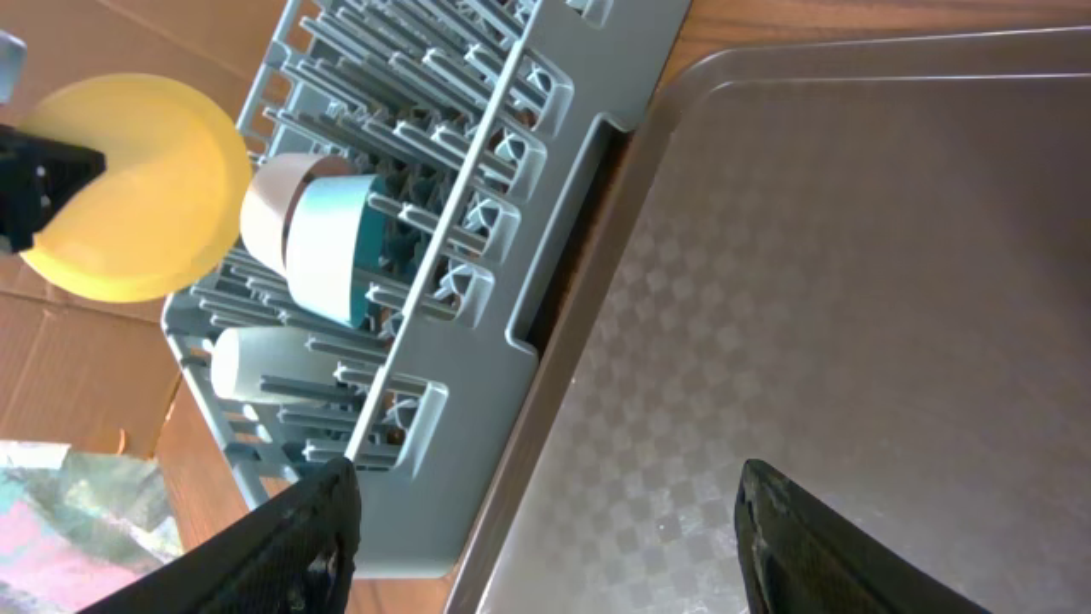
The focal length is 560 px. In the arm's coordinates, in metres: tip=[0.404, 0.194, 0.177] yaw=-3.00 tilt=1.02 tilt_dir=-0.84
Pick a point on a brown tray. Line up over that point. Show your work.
Brown tray: pixel (836, 333)
Spot straight below the gripper: (844, 513)
Error right in the image ≈ 0.009 m
Error up in the image ≈ 0.073 m
Image right, in the arm's axes = (cos(yaw), sin(yaw)) = (cos(-3.00), sin(-3.00)) = (-0.990, -0.141)
Image up, in the arm's axes = (-sin(yaw), cos(yaw)) = (0.141, -0.990)
Move = error right * image right + error up * image up = 0.009 * (-0.990, -0.141) + 0.073 * (0.141, -0.990) = (0.001, -0.074) m
Goal = tip + move = (0.404, 0.194) + (0.001, -0.074) = (0.405, 0.120) m
Distance to move = sqrt(0.001^2 + (-0.074)^2) = 0.074 m
Lined up before the move (within 0.02 m)? 0.074 >= 0.02, so no
